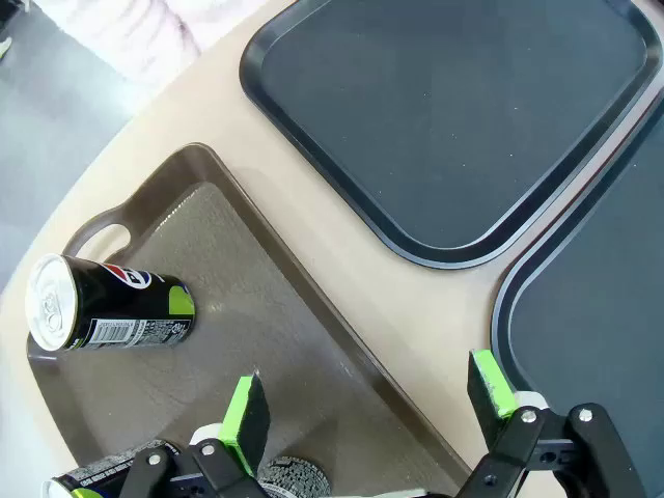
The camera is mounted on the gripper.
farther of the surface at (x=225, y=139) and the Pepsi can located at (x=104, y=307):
The surface at (x=225, y=139)
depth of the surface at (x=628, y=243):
0.21 m
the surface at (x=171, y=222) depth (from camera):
0.28 m
